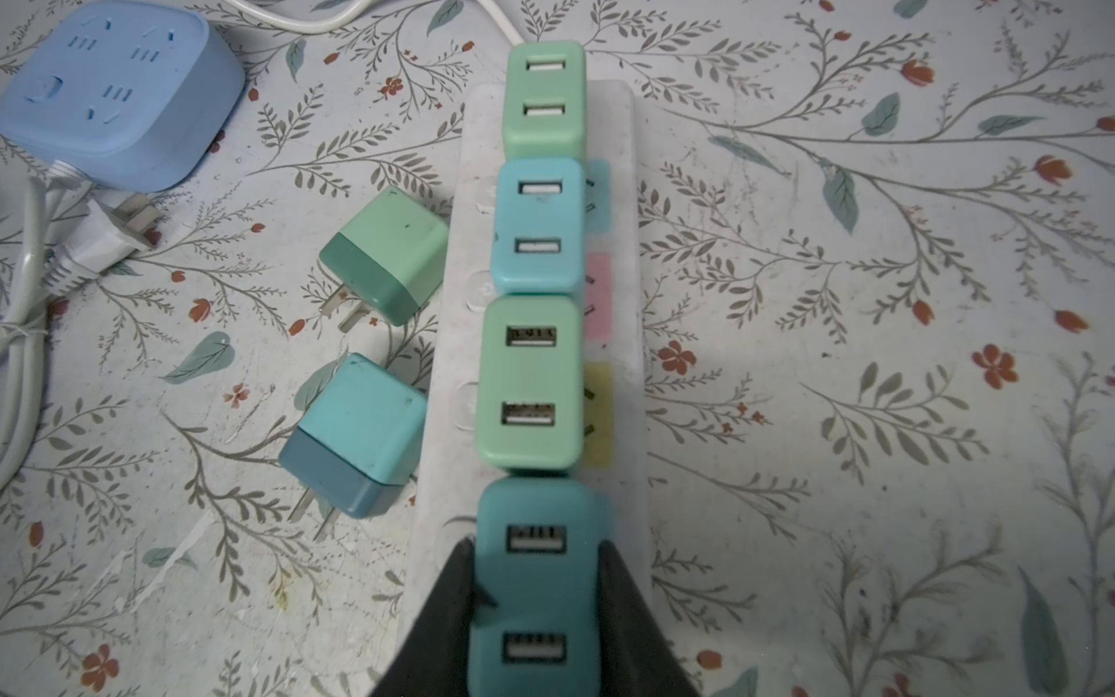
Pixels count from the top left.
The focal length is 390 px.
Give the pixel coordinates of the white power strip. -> (449,337)
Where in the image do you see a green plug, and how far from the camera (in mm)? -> (531,386), 93mm
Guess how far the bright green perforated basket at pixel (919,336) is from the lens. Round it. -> No bright green perforated basket in view, so I can't say.
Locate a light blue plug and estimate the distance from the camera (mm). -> (538,226), 107mm
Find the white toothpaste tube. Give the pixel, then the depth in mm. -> I can't find the white toothpaste tube in this picture.
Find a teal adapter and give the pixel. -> (356,434)
